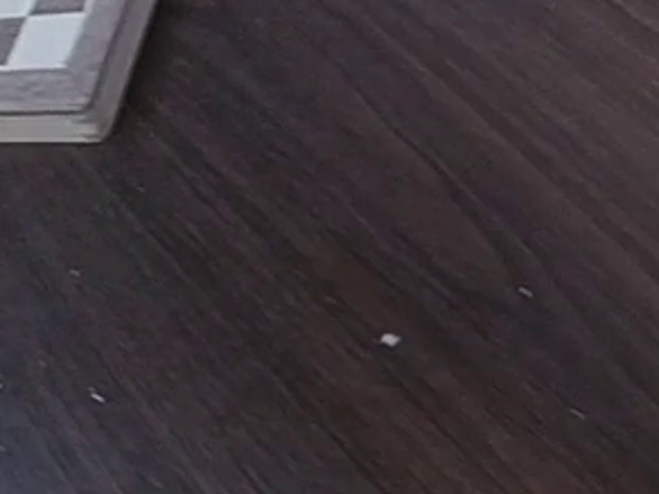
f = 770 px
**Question:** camera to pixel 113,235 distance pls
(Unit: cm)
**Answer:** 30.9 cm

**Question:** Guess how far pixel 267,461 is from the lens. (Unit: cm)
**Answer:** 26.1 cm

**Question:** Pixel 271,177 further away than pixel 118,461? True or false?
**Answer:** True

